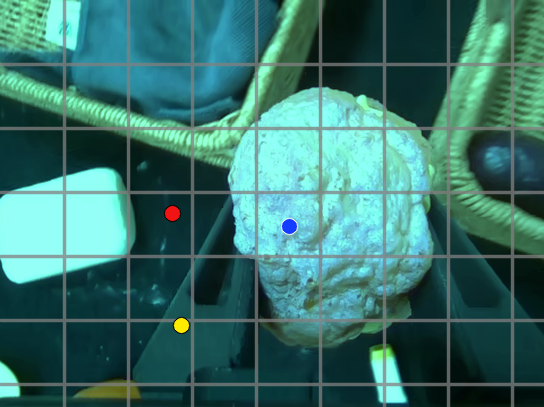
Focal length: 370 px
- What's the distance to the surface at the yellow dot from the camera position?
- 72 mm.
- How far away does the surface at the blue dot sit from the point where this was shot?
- About 79 mm from the camera.
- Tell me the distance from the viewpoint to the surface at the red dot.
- 252 mm or so.
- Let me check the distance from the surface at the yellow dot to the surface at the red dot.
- It comes to 187 mm.
